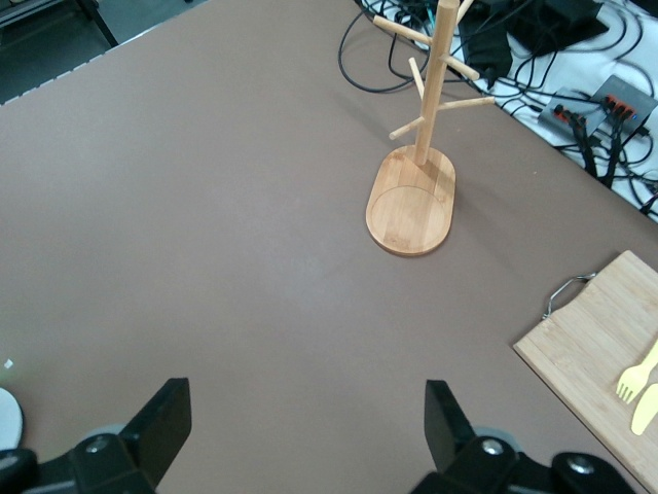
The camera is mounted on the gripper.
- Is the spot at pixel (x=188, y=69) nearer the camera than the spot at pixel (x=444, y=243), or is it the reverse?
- the spot at pixel (x=444, y=243)
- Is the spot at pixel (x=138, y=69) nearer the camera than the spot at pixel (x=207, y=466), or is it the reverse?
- the spot at pixel (x=207, y=466)
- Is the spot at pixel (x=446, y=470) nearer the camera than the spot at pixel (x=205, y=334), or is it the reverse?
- the spot at pixel (x=446, y=470)
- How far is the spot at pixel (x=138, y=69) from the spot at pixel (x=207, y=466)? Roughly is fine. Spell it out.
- thirty-two inches
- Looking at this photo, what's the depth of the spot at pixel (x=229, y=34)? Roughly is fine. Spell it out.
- thirty-six inches
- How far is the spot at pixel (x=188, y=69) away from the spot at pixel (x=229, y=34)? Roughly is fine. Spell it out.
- five inches
